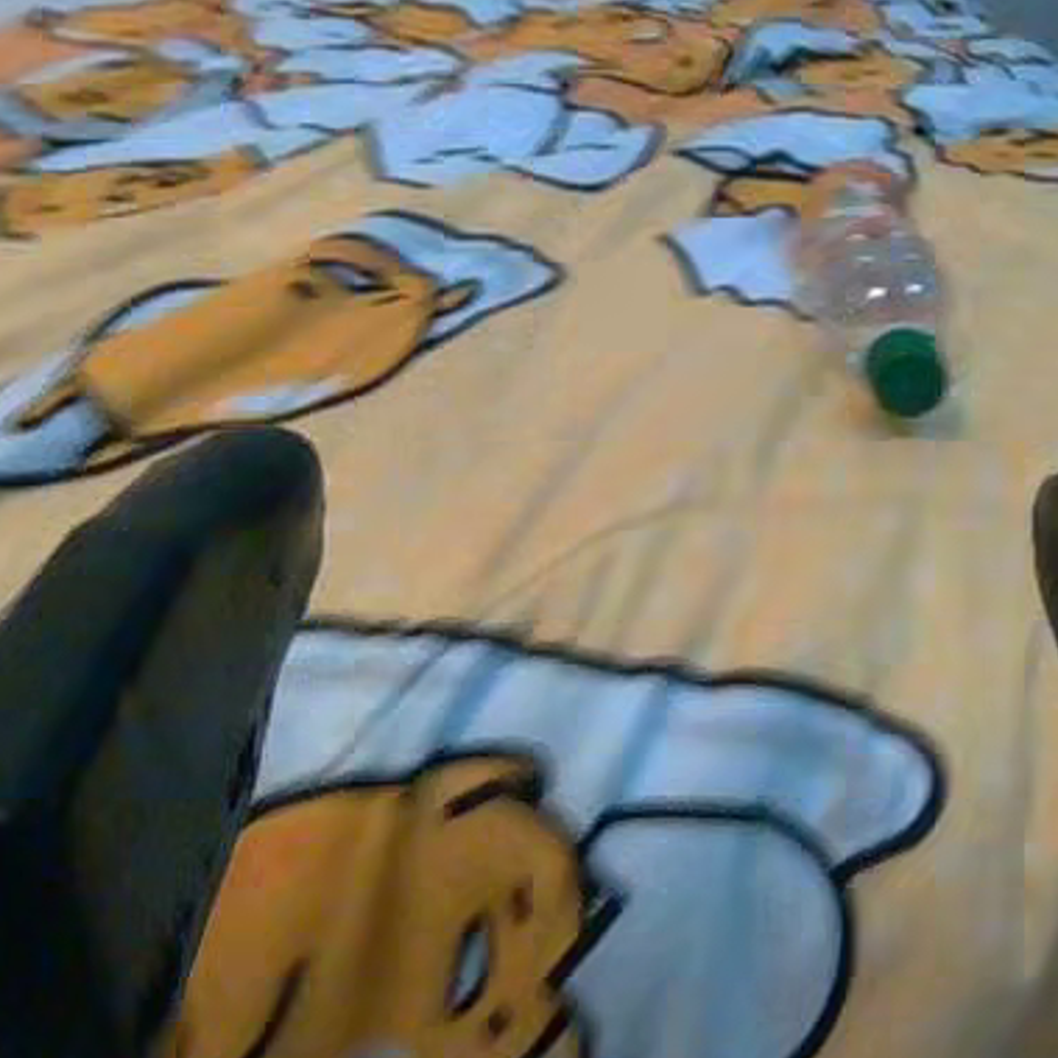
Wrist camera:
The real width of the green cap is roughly 2.6 centimeters.
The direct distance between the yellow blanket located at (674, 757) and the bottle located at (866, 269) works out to 22.1 centimeters.
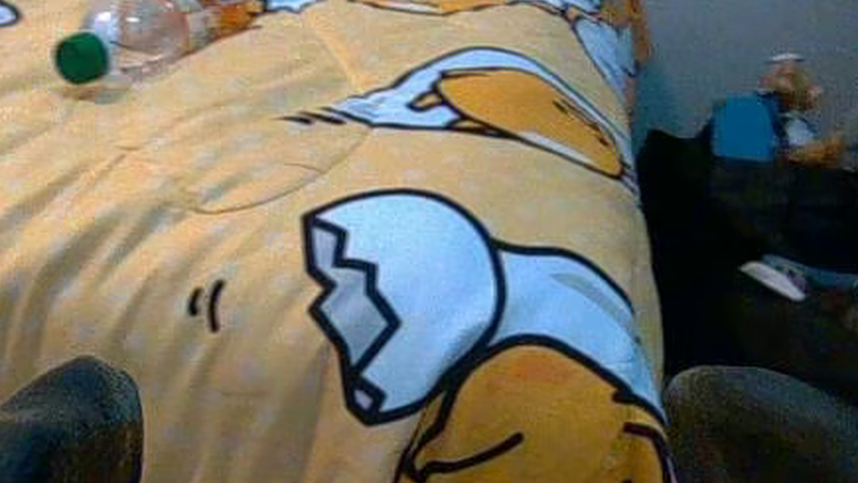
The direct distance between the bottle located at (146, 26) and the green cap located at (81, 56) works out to 5.8 centimeters.
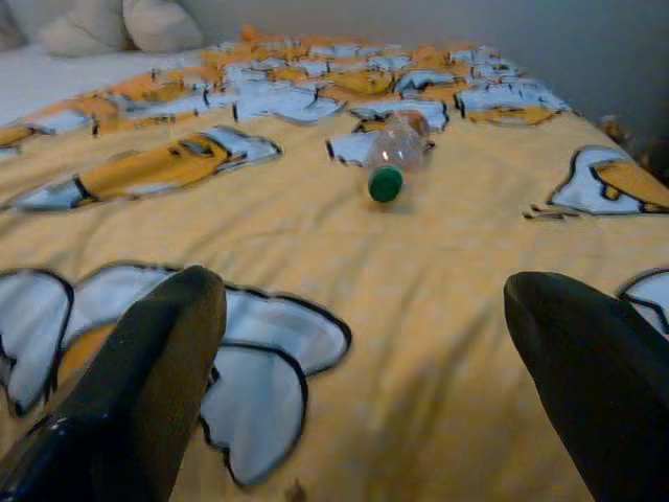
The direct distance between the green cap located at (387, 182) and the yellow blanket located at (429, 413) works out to 18.8 centimeters.
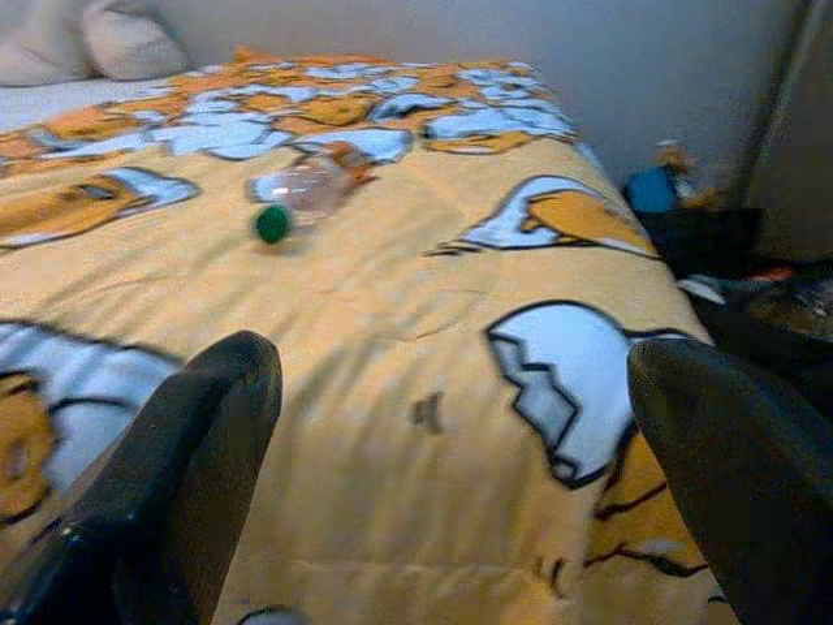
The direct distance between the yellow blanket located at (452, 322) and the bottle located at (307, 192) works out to 19.1 centimeters.
